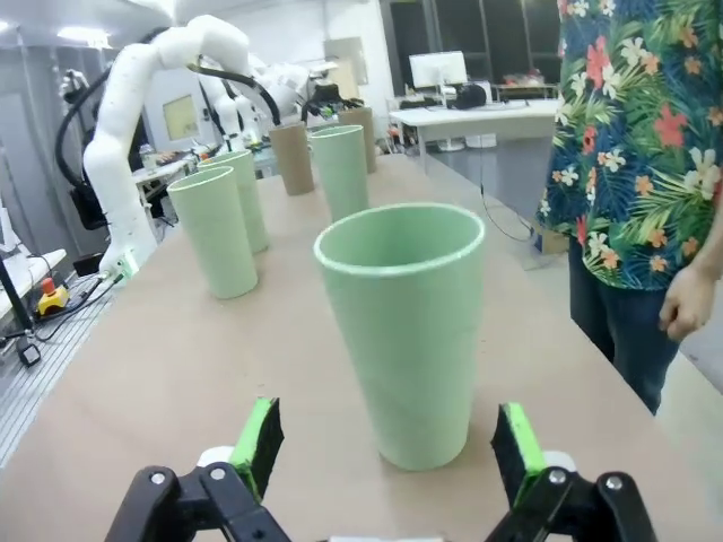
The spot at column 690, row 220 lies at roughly 0.43 meters from the camera.
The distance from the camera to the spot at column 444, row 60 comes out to 4.42 meters.
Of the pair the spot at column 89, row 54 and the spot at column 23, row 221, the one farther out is the spot at column 89, row 54.
